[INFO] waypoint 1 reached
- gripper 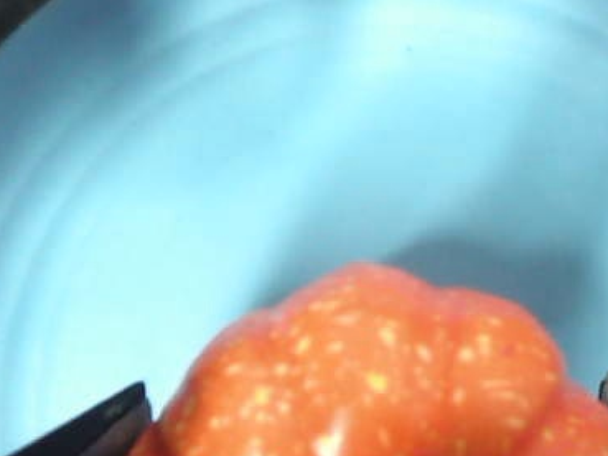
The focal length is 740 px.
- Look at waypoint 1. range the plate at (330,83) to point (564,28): 5 cm
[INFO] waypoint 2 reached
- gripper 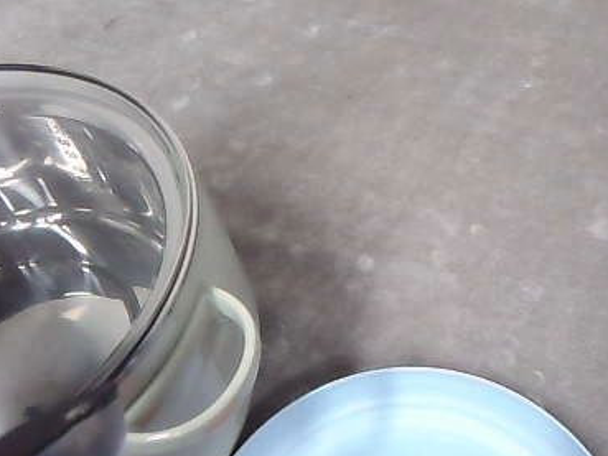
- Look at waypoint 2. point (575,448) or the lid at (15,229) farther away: the lid at (15,229)
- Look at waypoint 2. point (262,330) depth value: 43 cm
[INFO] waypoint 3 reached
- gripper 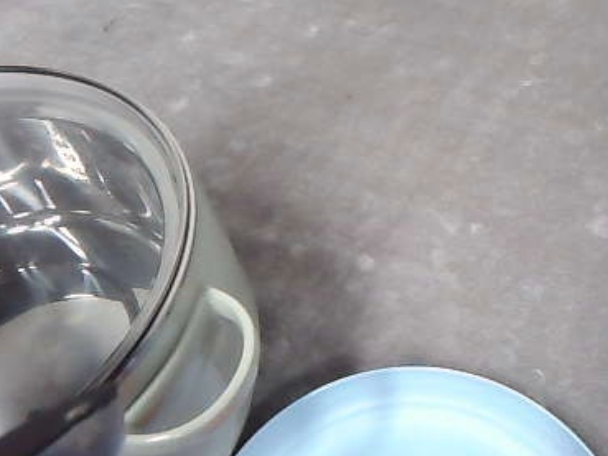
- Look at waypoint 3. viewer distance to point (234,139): 53 cm
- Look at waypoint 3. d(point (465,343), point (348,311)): 7 cm
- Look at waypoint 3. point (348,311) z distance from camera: 43 cm
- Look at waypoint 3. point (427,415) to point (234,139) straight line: 25 cm
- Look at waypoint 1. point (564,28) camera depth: 15 cm
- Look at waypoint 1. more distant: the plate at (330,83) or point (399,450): the plate at (330,83)
